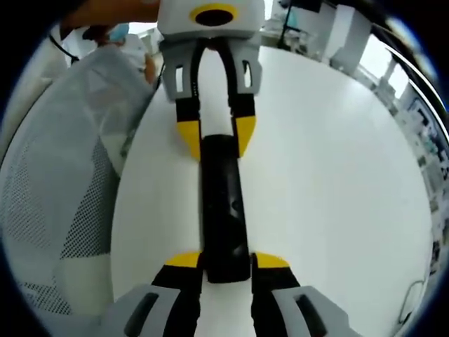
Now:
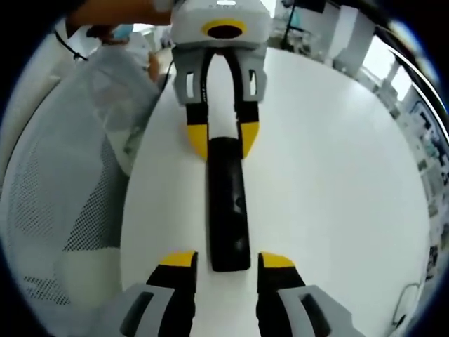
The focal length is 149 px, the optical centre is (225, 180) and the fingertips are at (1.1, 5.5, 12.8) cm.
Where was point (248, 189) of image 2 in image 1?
[245, 191]
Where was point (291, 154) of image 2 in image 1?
[289, 152]
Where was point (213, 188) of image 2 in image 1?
[207, 189]
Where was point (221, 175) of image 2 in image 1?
[215, 175]
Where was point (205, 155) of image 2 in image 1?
[197, 155]
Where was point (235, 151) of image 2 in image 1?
[230, 149]
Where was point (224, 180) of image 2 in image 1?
[219, 180]
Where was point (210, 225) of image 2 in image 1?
[204, 228]
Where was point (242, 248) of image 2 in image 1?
[240, 254]
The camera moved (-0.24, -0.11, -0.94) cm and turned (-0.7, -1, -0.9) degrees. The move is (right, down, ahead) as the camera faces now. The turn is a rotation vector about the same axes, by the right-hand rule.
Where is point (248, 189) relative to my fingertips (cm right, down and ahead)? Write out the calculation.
Match in image 1: (245, 191)
Lens distortion: small
With the camera's turn undone = (245, 191) rotated by (0.7, 1, 0.9) degrees = (247, 190)
Parallax in x = 247 - 248 = -1 px, too small to triangulate
Depth ≈ 16.4 cm
Right of the camera = (x - centre x) * depth / focal length = (248 - 225) * 16.4 / 149 = 2.5 cm
Down from the camera = (y - centre y) * depth / focal length = (189 - 180) * 16.4 / 149 = 1.0 cm
From the fingertips = (right, down, depth) - fingertips = (2.5, 1.0, 16.4) - (1.1, 5.5, 12.8) = (1.4, -4.5, 3.6) cm
Between the fingers? no
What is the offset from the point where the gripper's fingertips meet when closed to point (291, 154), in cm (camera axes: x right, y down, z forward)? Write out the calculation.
Match in image 1: (289, 152)
Lens distortion: small
With the camera's turn undone = (289, 152) rotated by (0.7, 1, 0.9) degrees = (293, 151)
Parallax in y = 151 - 154 = -3 px, too small to triangulate
Depth ≈ 18.8 cm
Right of the camera ≈ 9.0 cm
Down from the camera ≈ -3.6 cm
From the fingertips = (right, down, depth) - fingertips = (9.0, -3.6, 18.8) - (1.1, 5.5, 12.8) = (7.9, -9.1, 6.0) cm
Between the fingers? no
